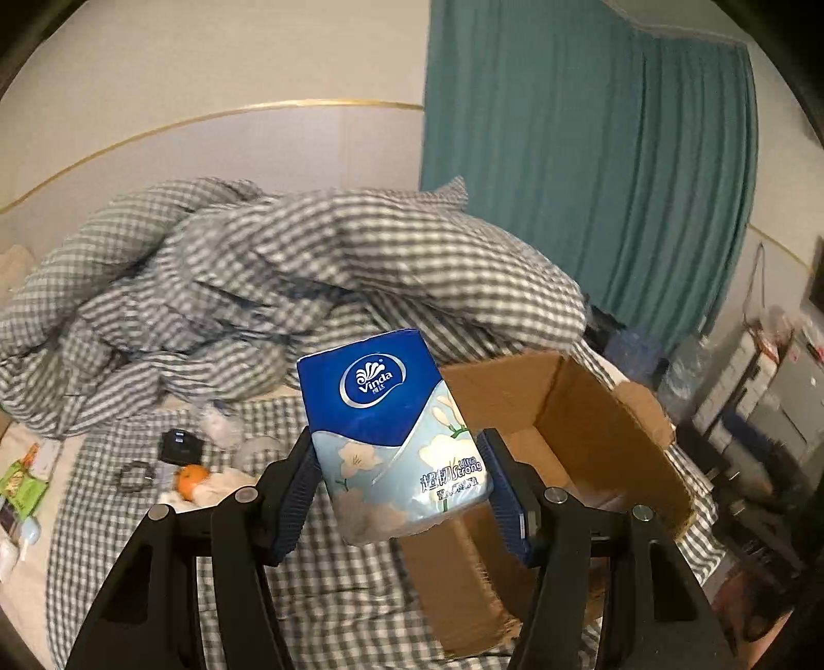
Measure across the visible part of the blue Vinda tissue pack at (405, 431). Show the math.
True size ≈ 5.0 cm
Endpoints: (317, 458), (461, 414)
Size in the image = √((461 - 317)² + (458 - 414)²) = 151 px
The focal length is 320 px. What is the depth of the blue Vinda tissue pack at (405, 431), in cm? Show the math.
Depth = focal length · true size / size in the image = 320 · 5.0 / 151 = 10.6 cm
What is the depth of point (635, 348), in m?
1.412
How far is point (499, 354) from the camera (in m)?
0.415
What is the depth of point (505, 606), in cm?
25.2
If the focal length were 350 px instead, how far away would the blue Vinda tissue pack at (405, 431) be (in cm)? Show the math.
Depth = focal length · true size / size in the image = 350 · 5.0 / 151 = 11.6 cm
